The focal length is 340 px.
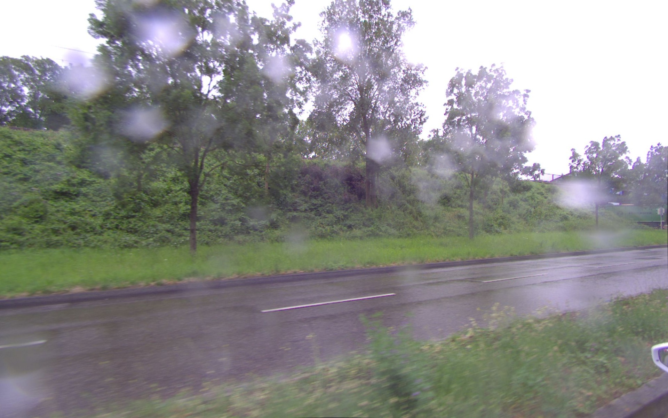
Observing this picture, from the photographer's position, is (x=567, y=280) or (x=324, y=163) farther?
(x=324, y=163)

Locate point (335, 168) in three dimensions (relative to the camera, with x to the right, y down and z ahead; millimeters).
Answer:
(-86, -3085, 25666)

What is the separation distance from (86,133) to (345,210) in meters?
13.5

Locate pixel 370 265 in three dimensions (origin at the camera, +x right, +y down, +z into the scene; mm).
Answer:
(1093, 1689, 11110)

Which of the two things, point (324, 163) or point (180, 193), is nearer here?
point (180, 193)

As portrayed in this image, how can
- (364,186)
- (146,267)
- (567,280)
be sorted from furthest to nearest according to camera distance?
(364,186) → (146,267) → (567,280)

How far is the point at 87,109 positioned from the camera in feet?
30.0

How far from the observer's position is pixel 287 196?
20458 mm

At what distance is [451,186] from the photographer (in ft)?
96.3

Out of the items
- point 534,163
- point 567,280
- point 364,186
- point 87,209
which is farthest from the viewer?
point 364,186

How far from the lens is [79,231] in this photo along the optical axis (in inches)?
533

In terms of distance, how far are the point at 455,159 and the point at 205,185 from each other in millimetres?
13443

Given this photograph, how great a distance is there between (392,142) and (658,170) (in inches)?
1210

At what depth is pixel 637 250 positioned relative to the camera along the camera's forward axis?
70.8 ft

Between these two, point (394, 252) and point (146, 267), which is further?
point (394, 252)

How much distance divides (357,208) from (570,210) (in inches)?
1032

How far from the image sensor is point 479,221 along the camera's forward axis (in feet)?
77.3

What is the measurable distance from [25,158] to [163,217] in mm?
7664

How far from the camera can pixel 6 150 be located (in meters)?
16.6

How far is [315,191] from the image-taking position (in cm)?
2264

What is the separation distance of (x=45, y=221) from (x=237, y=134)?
33.4ft

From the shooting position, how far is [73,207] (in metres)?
14.5

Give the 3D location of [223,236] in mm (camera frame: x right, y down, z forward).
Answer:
(-5232, 1116, 15798)
